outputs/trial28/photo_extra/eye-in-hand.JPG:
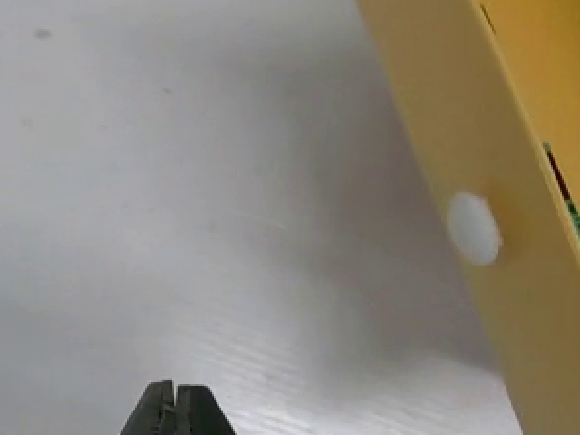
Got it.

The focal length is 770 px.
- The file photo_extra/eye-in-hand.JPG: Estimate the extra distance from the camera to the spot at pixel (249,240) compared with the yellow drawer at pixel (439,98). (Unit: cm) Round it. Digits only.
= 15
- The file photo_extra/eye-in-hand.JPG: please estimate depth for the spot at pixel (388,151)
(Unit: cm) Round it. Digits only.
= 42
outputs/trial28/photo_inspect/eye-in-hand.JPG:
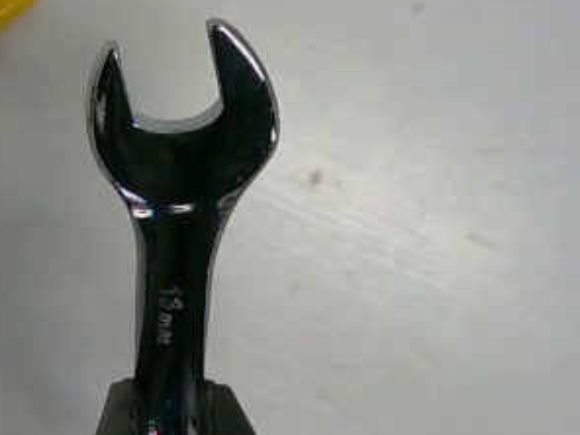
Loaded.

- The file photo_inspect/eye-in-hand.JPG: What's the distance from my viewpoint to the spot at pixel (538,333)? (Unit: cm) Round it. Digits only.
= 29
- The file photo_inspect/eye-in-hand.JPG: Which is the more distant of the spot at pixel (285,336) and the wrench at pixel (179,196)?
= spot at pixel (285,336)
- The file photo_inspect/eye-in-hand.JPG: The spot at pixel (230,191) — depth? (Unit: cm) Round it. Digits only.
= 12
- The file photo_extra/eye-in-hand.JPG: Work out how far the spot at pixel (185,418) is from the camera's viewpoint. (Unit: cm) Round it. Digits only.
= 12
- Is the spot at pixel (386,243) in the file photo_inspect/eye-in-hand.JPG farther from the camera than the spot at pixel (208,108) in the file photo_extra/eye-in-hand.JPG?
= No.
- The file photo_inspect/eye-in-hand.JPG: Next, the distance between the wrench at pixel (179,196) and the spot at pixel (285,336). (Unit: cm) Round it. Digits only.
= 16
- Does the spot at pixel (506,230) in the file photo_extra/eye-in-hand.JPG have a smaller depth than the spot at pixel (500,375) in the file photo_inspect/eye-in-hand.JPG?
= Yes.
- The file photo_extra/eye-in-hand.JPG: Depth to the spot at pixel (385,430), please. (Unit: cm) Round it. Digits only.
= 39
